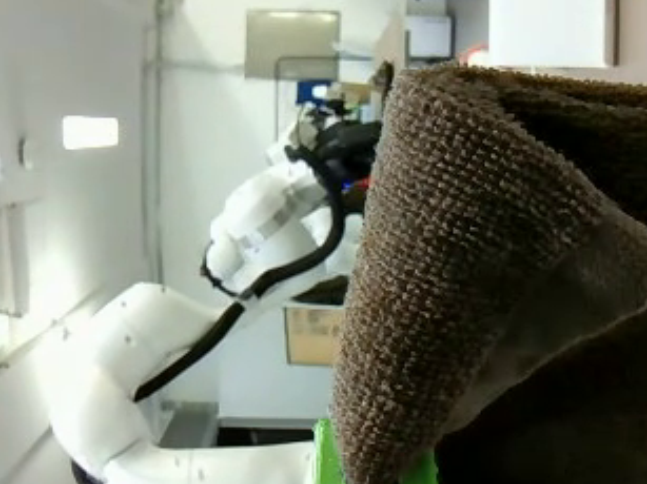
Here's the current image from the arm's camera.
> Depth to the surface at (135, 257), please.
I'd estimate 544.6 centimetres.
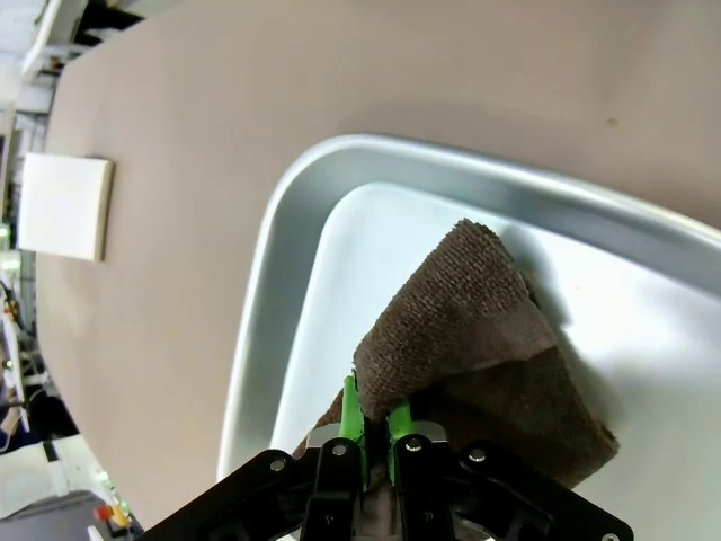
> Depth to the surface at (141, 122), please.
I'd estimate 32.4 centimetres.
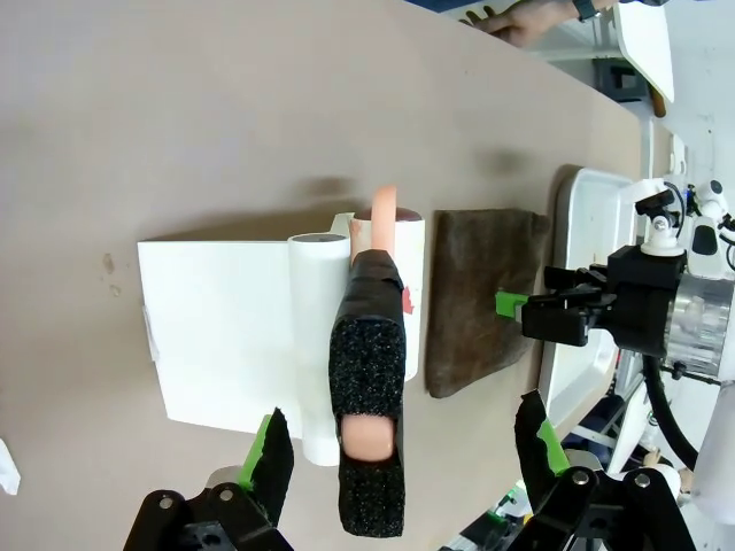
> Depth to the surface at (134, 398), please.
I'd estimate 20.3 centimetres.
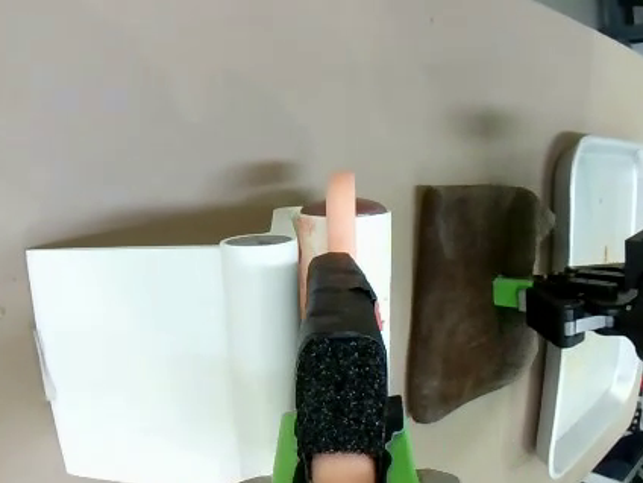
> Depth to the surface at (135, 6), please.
I'd estimate 21.8 centimetres.
